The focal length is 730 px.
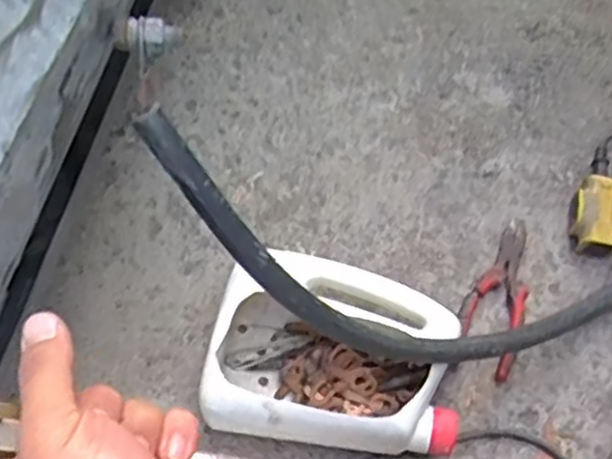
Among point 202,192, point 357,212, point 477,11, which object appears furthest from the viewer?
point 477,11

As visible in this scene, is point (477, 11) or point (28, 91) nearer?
point (28, 91)

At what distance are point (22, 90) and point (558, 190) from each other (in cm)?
62.4

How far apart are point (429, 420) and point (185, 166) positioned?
0.324m

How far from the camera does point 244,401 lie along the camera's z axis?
0.634 meters

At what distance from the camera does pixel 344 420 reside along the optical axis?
62.6 centimetres

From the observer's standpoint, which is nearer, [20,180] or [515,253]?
[20,180]

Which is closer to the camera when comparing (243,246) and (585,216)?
(243,246)

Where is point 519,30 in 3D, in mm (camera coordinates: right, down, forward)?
(276, -257, 934)

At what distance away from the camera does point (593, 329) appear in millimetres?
742

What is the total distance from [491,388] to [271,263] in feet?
1.025

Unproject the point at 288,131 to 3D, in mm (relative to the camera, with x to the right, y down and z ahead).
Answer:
(-21, -116, 868)

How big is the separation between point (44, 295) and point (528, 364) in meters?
0.513

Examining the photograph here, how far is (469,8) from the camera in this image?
959mm

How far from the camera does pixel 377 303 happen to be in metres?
0.724

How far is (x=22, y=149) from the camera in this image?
0.372 metres

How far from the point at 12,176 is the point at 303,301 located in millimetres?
247

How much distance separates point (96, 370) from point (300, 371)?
0.724 ft

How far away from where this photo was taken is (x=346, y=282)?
72.2cm

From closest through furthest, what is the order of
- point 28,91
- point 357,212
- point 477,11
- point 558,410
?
point 28,91 < point 558,410 < point 357,212 < point 477,11

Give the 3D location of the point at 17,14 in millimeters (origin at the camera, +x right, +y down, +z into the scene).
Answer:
(-139, -104, 356)

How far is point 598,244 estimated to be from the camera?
76.1 cm

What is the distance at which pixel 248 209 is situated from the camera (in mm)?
827
